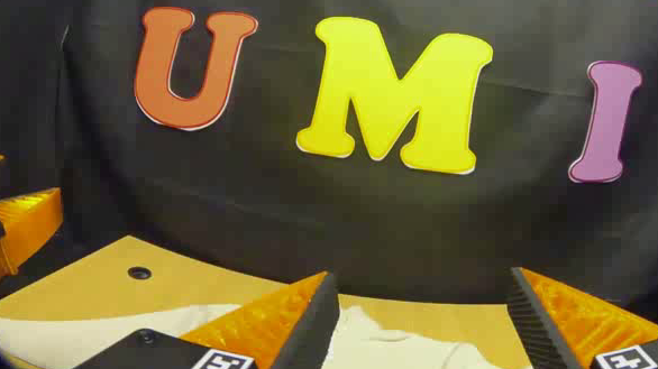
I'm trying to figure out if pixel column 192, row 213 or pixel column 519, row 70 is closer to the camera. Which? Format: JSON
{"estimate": "pixel column 519, row 70"}
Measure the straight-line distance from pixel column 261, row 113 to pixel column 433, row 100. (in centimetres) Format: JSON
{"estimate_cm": 35.1}
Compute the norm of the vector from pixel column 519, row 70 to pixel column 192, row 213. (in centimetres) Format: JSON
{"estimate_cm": 80.5}
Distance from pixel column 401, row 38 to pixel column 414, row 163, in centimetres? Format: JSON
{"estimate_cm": 28.0}
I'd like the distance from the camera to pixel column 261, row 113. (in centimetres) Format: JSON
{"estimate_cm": 72.0}
